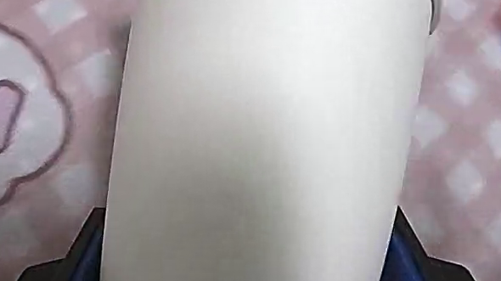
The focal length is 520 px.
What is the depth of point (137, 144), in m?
0.094
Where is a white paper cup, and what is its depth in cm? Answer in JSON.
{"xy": [284, 23], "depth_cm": 8.7}
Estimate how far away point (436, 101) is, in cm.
17.3
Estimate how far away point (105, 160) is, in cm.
14.0
